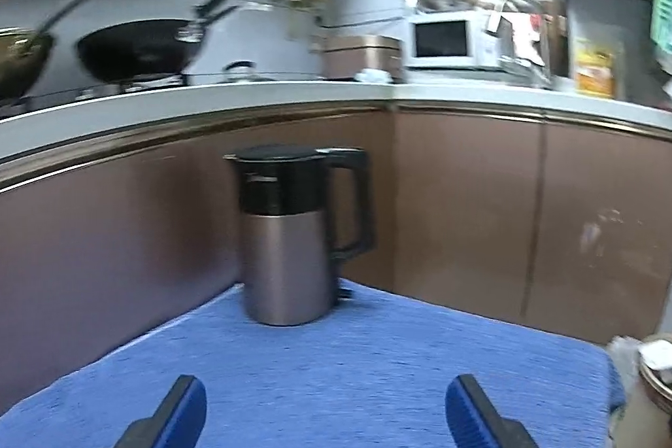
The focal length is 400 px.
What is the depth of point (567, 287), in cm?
102.3
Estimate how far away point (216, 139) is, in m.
0.609
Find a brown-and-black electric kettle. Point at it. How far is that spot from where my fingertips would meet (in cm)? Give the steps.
Where the fingertips would meet: at (326, 377), depth ~ 13.1 cm
Brown-and-black electric kettle: at (290, 255), depth ~ 53.5 cm
Forward = object depth - fingertip depth = 53.5 - 13.1 = 40.4 cm
Right of the fingertips ~ -4.8 cm
Down from the fingertips ~ -5.7 cm
Straight-line distance = sqrt(forward**2 + right**2 + down**2) = sqrt(40.4**2 + (-4.8)**2 + (-5.7)**2) = 41.1 cm
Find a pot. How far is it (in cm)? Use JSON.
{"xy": [10, 69], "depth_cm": 43.6}
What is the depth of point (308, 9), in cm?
147.1
